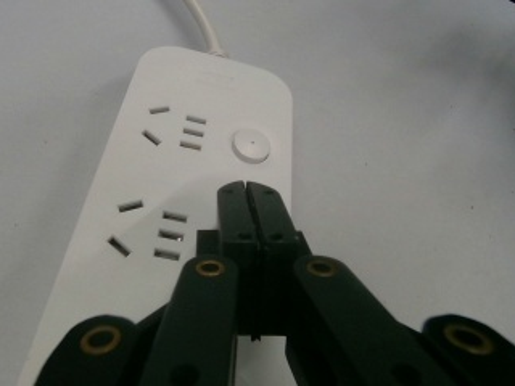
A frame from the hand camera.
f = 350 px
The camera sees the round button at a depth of 5 inches.
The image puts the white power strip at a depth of 5 inches.
